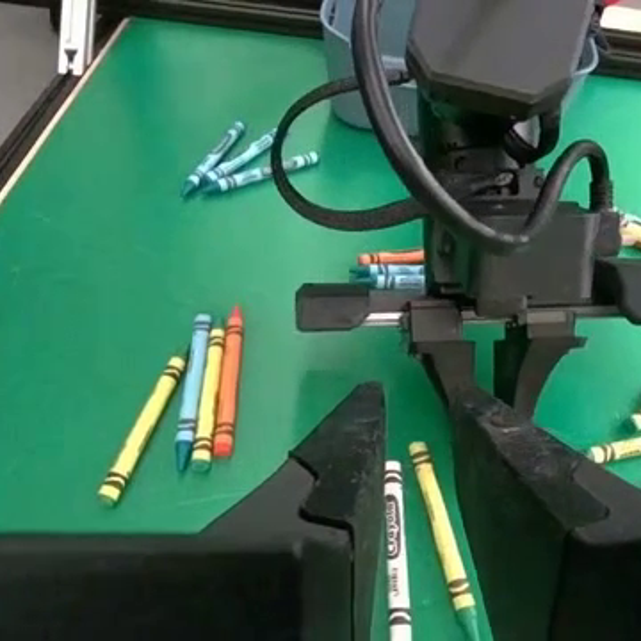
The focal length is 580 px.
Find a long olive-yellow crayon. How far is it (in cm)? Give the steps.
Location: (121, 469)
Endpoints: (105, 501), (178, 357)
Span in the image = √((178 - 105)² + (501 - 357)²) = 161 px
Physical span ≈ 7.8 cm
Distance from the camera = focal length × physical span / span in the image = 580 × 7.8 / 161 = 28.1 cm
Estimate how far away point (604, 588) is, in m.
0.055
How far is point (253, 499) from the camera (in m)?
0.064
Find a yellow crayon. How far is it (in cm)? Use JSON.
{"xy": [202, 451], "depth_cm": 27.0}
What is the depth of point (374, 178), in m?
0.426
